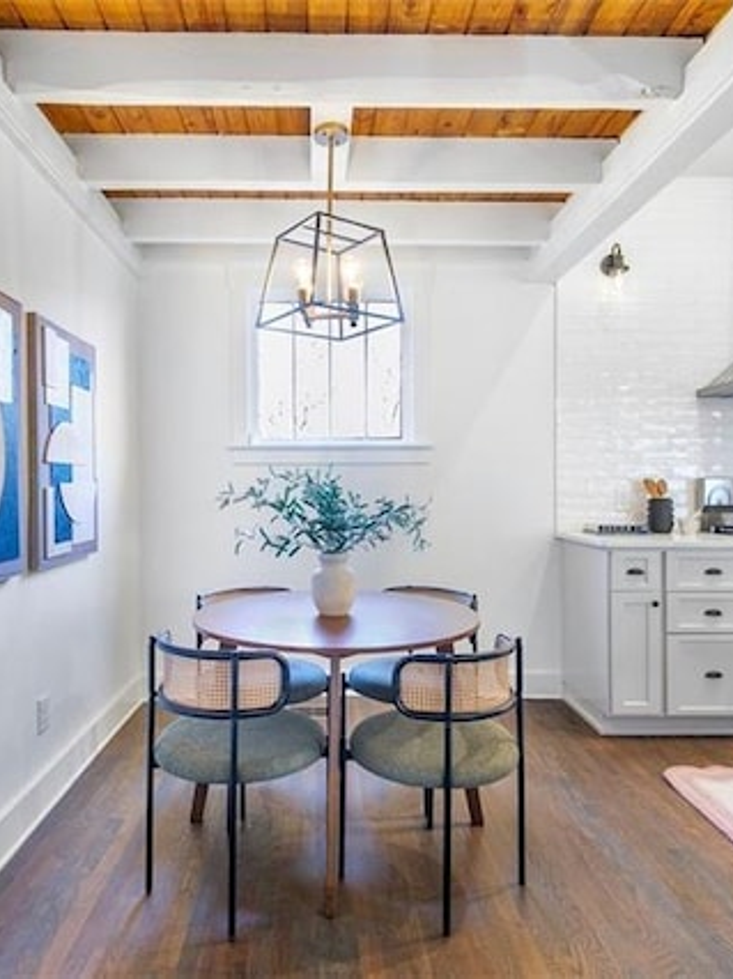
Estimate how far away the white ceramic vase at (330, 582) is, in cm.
234.4
